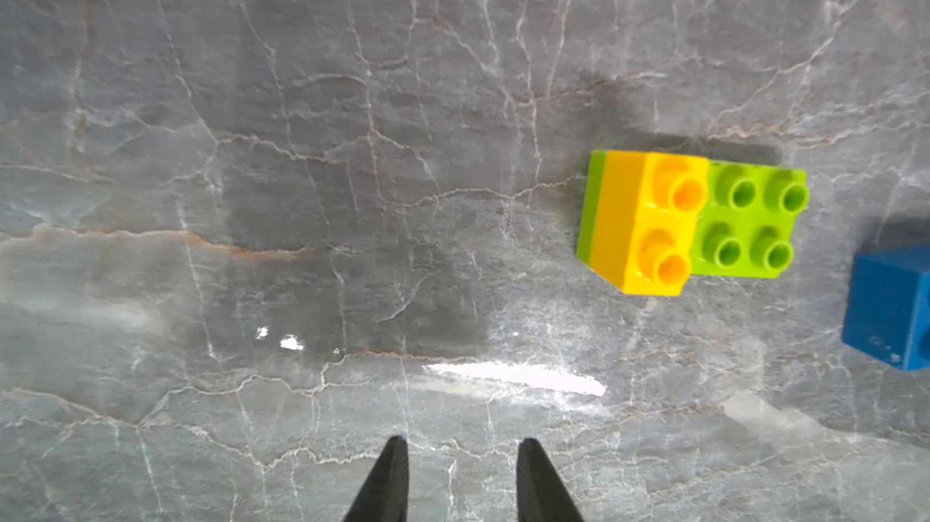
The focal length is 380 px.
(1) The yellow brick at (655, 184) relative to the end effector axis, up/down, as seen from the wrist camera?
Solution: Approximately 0.059 meters up.
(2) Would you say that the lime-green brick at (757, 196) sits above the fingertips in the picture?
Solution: Yes.
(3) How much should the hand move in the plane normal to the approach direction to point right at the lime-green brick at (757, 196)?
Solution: Move the gripper 0.083 meters right and 0.051 meters up.
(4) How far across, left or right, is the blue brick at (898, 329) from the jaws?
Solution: About 0.141 meters right.
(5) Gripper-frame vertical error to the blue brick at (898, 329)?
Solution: Nudge it 0.010 meters up.
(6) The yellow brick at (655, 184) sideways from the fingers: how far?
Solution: Roughly 0.047 meters right.
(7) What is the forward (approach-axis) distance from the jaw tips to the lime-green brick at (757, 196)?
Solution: 0.038 meters.
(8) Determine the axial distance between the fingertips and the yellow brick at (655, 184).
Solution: That'd be 0.024 meters.
